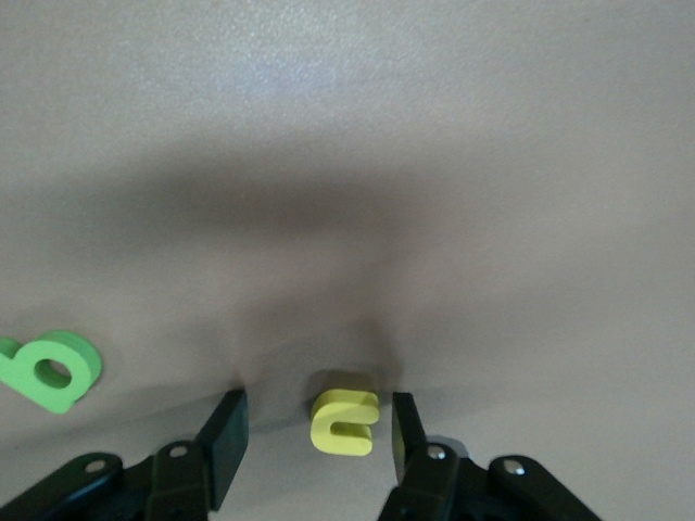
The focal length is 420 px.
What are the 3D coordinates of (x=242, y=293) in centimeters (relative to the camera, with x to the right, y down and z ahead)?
(-3.6, 1.1, 14.1)

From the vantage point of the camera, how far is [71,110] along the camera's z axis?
0.120m

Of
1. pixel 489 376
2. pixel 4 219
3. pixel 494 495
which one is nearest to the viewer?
pixel 494 495

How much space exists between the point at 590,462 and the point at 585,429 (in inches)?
0.72

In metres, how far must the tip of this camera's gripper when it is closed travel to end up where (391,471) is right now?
0.038

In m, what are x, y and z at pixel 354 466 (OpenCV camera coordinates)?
(0.002, 0.081, 0.166)

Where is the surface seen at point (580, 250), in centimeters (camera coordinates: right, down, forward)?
(8.1, -0.4, 14.6)

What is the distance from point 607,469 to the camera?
17.8 centimetres

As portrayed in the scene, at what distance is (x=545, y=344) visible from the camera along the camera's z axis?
0.157 metres

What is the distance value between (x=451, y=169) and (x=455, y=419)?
96mm

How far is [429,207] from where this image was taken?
0.137m

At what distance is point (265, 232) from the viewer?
135mm

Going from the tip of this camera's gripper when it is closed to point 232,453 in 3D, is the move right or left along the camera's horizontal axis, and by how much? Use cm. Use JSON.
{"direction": "left", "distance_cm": 2.8}

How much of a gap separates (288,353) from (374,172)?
0.228 ft

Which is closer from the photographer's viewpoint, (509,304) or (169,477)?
(169,477)

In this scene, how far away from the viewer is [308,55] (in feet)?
0.396

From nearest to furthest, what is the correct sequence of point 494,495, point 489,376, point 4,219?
point 494,495 → point 4,219 → point 489,376

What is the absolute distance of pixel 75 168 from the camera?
125 mm

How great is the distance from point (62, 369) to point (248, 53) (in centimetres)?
12.1

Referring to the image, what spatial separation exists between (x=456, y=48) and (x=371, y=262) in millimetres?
70

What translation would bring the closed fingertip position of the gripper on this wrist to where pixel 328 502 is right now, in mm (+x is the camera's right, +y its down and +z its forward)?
(2, 39, 7)

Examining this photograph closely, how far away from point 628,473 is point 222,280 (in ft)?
0.617

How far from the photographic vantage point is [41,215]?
0.419 feet

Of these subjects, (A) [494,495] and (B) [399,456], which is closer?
(A) [494,495]

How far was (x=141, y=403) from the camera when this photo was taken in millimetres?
150

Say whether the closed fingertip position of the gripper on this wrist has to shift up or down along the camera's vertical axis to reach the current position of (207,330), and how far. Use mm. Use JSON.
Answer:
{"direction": "up", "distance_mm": 36}
